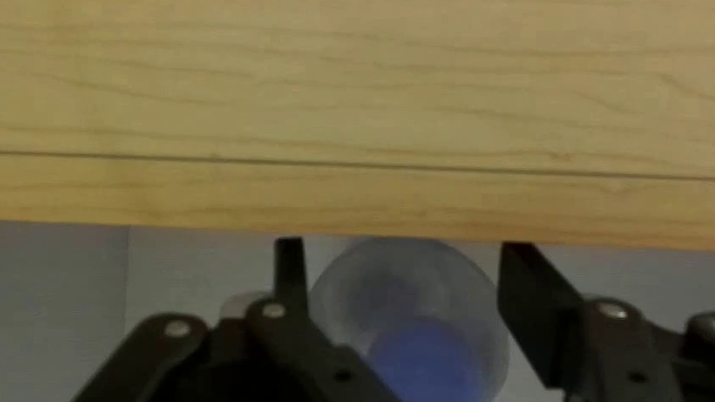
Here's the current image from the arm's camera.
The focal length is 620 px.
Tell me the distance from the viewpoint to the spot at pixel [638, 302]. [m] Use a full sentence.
From where the picture was taken, the spot at pixel [638, 302] is about 0.43 m away.

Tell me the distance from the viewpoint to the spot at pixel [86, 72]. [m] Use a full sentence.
From where the picture was taken, the spot at pixel [86, 72] is about 0.14 m away.

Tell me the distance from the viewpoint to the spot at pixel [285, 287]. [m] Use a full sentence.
From where the picture was taken, the spot at pixel [285, 287] is about 0.13 m away.

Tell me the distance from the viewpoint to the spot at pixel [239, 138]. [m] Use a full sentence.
From where the picture was taken, the spot at pixel [239, 138] is about 0.15 m away.

